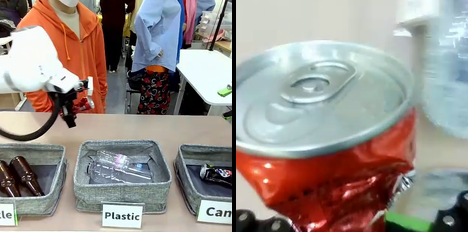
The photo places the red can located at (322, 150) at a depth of 10.1 cm.
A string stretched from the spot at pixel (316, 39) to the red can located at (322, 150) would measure 20.3 cm.
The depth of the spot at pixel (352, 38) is 27.5 cm.
